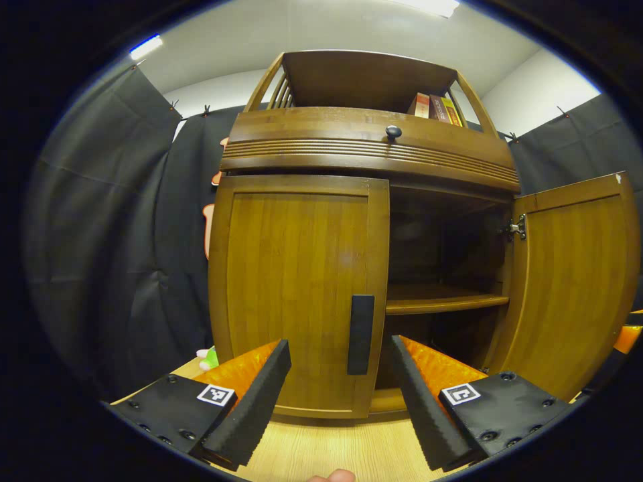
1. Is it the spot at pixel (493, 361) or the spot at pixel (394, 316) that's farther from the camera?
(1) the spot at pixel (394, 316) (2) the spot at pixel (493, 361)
(1) the spot at pixel (394, 316)
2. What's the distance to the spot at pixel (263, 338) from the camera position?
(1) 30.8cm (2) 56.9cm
(1) 30.8cm
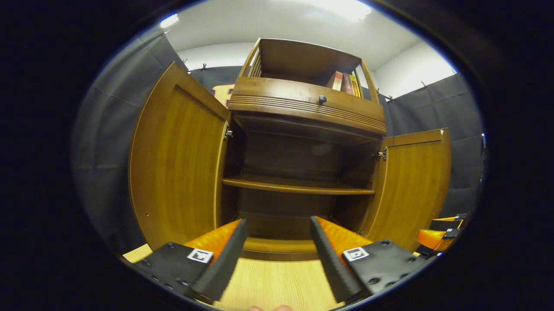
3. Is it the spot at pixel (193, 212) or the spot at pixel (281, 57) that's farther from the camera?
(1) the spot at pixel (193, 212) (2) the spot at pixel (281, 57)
(2) the spot at pixel (281, 57)
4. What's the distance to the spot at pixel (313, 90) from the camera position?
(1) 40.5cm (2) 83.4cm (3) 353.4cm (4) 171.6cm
(1) 40.5cm
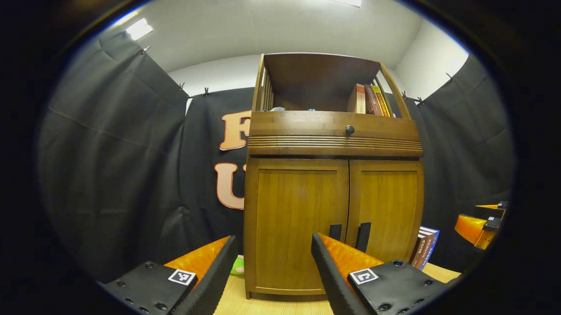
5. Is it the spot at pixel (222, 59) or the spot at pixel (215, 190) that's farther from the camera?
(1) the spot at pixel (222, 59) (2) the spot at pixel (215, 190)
(1) the spot at pixel (222, 59)
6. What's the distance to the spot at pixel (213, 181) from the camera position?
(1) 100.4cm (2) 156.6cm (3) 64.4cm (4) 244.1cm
(1) 100.4cm
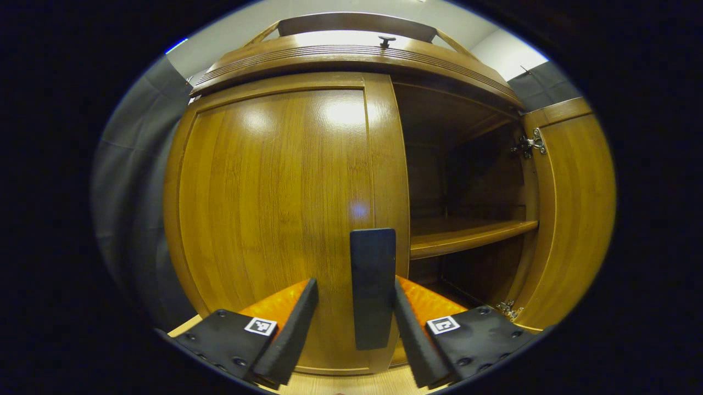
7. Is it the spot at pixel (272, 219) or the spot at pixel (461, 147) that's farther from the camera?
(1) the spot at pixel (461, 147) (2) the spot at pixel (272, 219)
(1) the spot at pixel (461, 147)
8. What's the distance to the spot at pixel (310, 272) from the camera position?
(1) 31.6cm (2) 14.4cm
(2) 14.4cm
